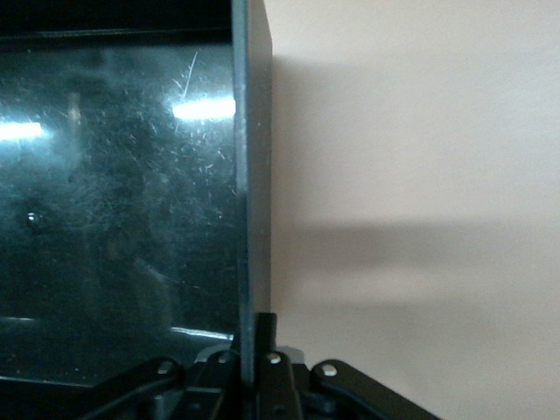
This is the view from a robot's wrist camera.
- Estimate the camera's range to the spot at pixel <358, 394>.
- 98 mm
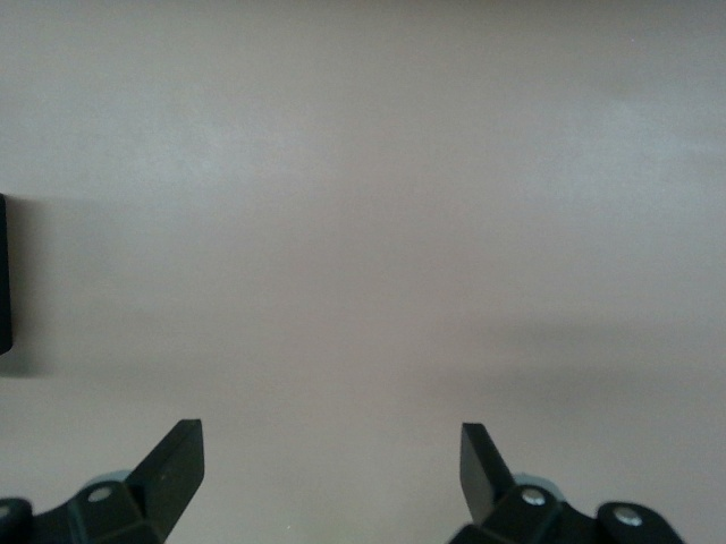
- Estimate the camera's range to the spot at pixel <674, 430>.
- 601 mm
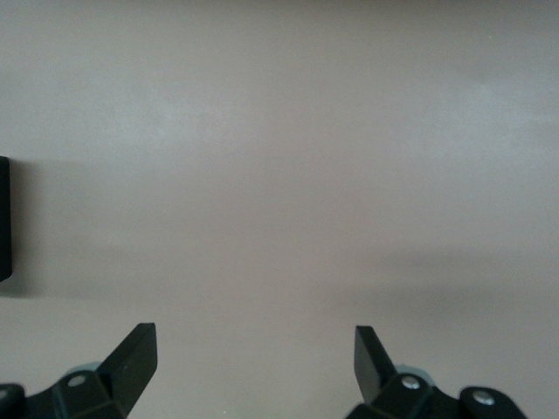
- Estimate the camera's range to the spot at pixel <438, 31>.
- 550 mm
